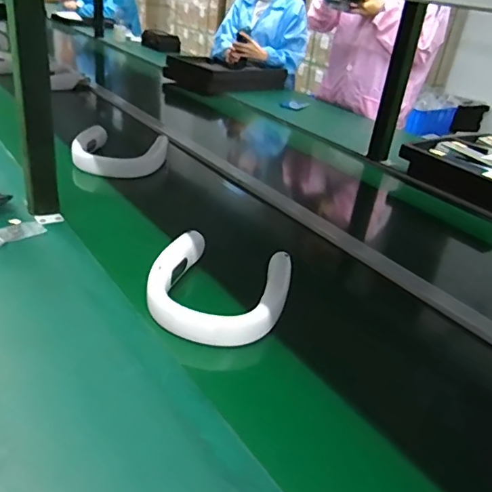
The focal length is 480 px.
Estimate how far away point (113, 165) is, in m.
1.05
